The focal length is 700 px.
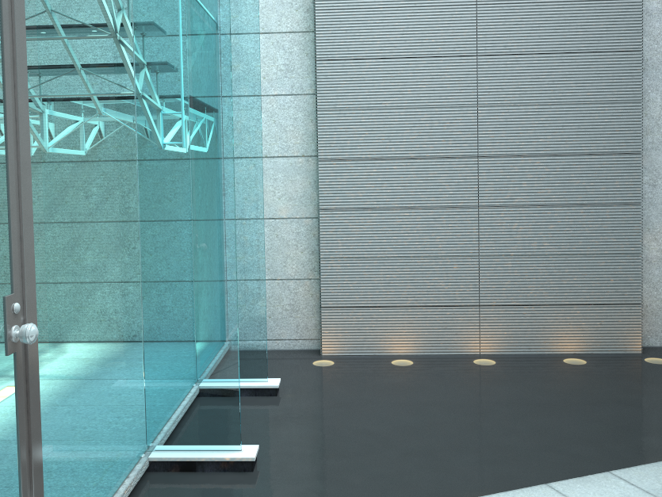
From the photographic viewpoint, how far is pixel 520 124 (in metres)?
4.34

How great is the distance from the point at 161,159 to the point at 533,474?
1854 millimetres

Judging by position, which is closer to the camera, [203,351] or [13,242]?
[13,242]

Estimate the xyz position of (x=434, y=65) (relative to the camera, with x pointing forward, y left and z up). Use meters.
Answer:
(4.30, -0.64, 1.13)

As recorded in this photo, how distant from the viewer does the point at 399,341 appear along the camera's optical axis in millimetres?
4493

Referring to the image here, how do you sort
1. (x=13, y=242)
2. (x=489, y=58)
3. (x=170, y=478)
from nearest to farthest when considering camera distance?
(x=13, y=242), (x=170, y=478), (x=489, y=58)

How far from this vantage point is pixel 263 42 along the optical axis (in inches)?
177

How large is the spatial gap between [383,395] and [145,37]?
83.6 inches

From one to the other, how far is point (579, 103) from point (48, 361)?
354 centimetres

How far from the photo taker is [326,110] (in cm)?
436

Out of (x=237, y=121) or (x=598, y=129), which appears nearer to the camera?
(x=237, y=121)

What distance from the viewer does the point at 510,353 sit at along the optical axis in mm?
4476

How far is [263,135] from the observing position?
4.56 meters

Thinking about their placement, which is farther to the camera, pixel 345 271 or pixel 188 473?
pixel 345 271

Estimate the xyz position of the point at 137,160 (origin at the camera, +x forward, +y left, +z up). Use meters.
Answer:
(2.70, 0.75, 0.34)

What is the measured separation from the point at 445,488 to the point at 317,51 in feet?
9.03

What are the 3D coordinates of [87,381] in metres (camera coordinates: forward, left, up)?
(2.18, 0.76, -0.41)

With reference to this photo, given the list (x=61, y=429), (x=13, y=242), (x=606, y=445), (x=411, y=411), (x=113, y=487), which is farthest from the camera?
(x=411, y=411)

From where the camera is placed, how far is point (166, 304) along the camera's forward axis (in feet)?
9.03

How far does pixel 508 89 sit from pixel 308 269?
1701mm

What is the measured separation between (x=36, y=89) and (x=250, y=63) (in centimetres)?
188

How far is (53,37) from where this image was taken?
1.92m

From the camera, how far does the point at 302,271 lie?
4639 mm
